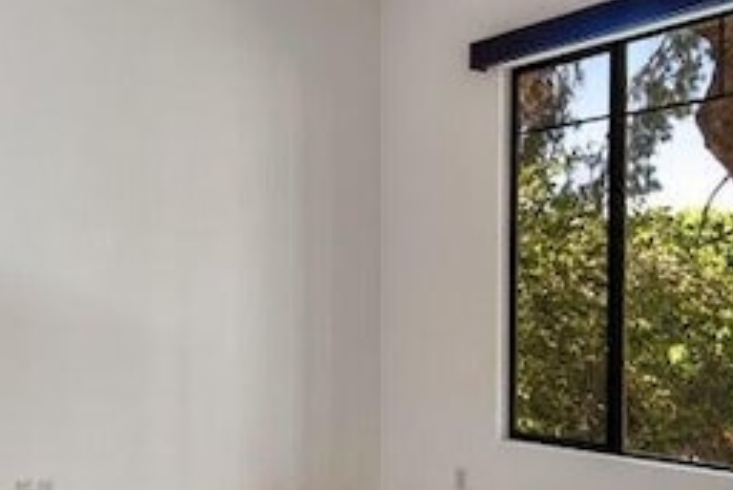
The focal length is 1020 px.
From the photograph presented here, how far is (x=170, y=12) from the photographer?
480 centimetres

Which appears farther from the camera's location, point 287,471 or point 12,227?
point 287,471

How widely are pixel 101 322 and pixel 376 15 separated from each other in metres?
2.26

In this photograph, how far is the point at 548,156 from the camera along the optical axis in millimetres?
4863

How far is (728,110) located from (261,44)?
2111mm

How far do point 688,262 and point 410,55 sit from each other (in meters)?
1.82

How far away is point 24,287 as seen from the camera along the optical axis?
13.9 ft

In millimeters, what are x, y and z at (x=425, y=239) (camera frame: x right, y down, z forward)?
(269, -21, 5257)

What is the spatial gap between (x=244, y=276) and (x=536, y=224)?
137cm

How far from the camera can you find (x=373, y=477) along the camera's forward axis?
17.7 feet

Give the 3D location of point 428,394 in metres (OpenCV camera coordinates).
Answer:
(0.29, 0.75, 5.19)

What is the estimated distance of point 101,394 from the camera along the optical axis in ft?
14.6

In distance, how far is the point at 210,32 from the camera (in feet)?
16.2

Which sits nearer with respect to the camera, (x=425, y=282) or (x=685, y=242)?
(x=685, y=242)

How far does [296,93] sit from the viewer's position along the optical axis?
523cm

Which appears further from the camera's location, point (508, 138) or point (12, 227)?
point (508, 138)

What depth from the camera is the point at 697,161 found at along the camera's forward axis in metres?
4.33

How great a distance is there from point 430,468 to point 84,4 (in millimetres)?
2764

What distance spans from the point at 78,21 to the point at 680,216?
8.66 feet

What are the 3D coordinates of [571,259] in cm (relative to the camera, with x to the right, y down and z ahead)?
(87, 7, 474)

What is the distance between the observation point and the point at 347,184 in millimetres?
5391
